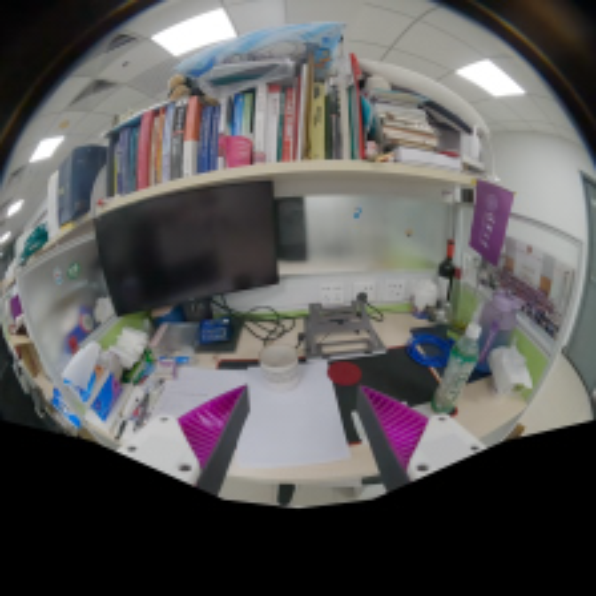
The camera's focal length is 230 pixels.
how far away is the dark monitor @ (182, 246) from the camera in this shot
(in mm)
583 mm.
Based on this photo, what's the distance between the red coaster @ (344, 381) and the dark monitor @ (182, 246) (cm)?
I get 55.8 cm.
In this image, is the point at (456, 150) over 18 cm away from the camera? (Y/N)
Y
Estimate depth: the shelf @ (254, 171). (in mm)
About 427 mm.
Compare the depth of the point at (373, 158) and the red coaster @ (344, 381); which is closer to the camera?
That's the point at (373, 158).
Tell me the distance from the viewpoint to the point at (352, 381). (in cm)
Looks like 52.2 cm.
